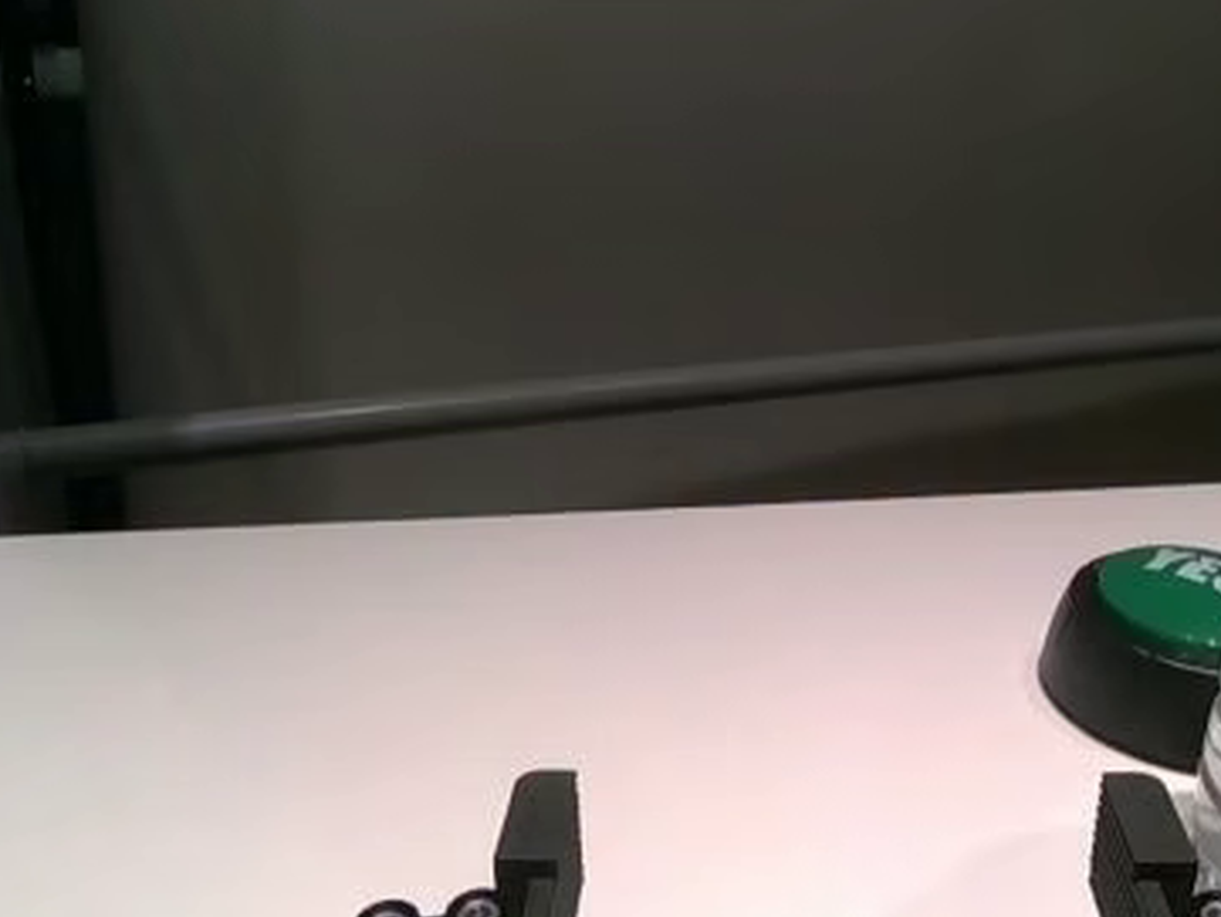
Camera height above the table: 21.1 cm
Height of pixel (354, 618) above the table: 0.0 cm
